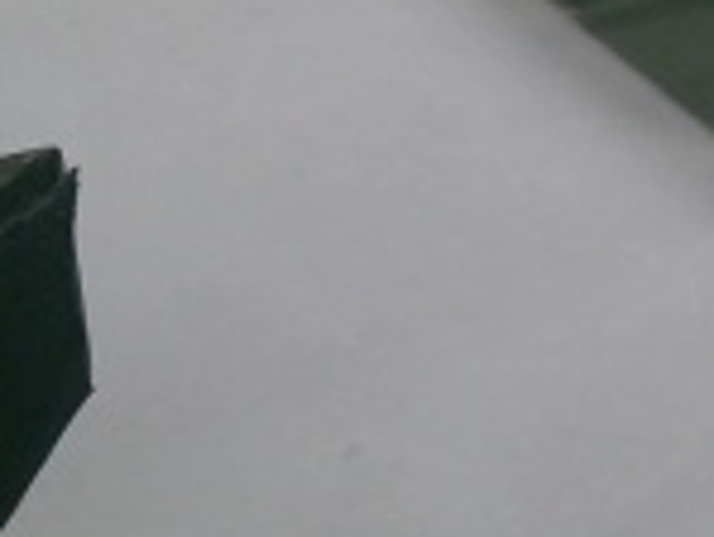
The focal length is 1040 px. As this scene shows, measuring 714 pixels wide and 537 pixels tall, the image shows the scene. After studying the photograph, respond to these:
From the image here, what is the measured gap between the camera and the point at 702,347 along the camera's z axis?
0.19 m

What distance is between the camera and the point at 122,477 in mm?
164

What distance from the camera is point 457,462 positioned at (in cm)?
16.9

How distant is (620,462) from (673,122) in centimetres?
9.8

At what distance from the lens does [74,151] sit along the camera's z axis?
0.21 m

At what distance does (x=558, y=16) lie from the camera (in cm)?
26.5

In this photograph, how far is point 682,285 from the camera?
0.20m

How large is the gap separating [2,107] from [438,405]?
0.367ft

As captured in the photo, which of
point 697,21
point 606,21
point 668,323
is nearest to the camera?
point 668,323

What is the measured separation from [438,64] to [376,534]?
0.407 ft

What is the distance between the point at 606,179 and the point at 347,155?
0.06m

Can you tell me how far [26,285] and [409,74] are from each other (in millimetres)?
168

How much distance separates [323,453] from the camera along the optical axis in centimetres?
16.9

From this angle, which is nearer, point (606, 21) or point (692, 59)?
point (692, 59)

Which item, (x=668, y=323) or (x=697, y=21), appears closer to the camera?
(x=668, y=323)

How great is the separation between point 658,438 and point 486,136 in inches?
3.22

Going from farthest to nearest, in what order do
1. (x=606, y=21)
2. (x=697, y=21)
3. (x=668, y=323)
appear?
(x=606, y=21)
(x=697, y=21)
(x=668, y=323)

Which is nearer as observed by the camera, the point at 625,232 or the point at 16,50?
the point at 625,232

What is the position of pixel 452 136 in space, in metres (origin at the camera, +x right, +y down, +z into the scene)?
(0.021, -0.029, 0.227)

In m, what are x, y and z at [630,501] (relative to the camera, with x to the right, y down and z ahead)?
(0.044, 0.037, 0.166)

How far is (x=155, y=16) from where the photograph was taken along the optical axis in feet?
0.82

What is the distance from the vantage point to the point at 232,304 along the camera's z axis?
18.9 cm

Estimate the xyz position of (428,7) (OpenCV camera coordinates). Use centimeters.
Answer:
(1.9, -6.7, 26.4)
